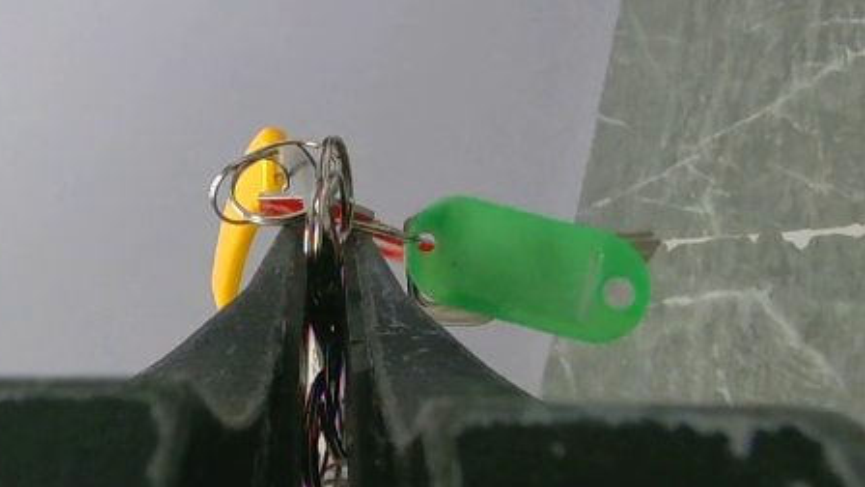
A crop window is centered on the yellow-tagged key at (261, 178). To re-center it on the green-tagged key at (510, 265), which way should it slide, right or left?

right

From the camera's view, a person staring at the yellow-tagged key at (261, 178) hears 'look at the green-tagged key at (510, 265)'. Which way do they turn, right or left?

right

